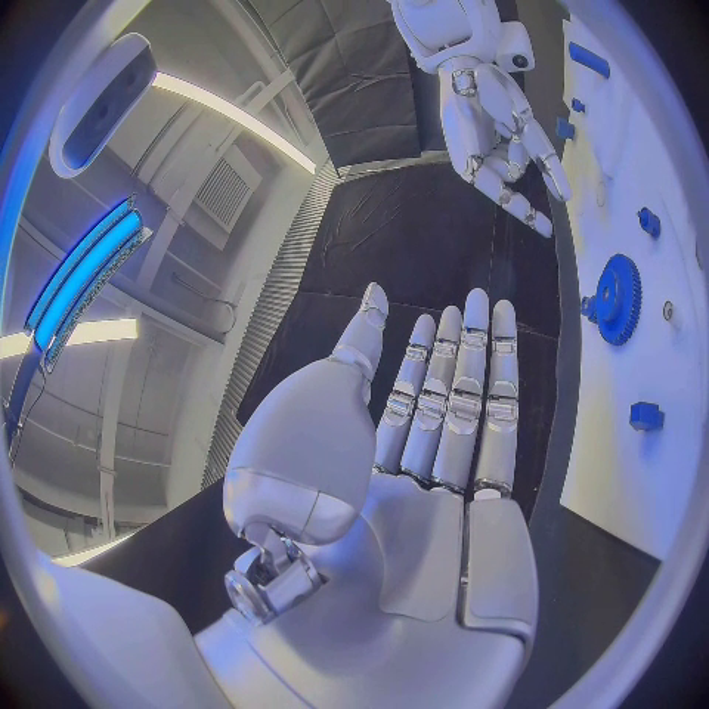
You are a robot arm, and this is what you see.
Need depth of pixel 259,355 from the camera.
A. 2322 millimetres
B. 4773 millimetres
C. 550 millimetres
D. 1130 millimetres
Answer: D.
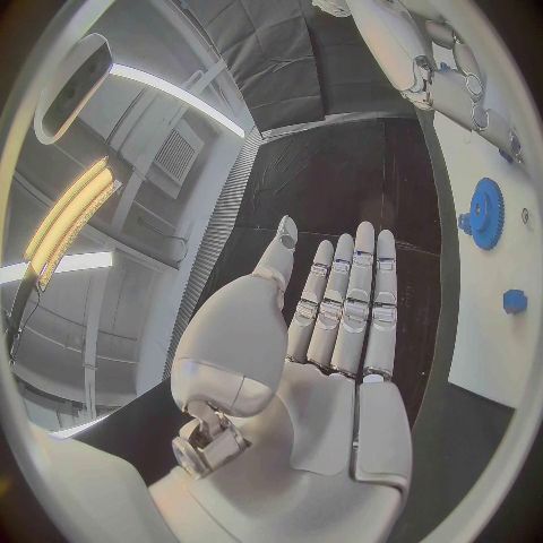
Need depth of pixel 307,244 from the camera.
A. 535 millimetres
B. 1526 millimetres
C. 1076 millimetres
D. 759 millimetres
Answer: D.
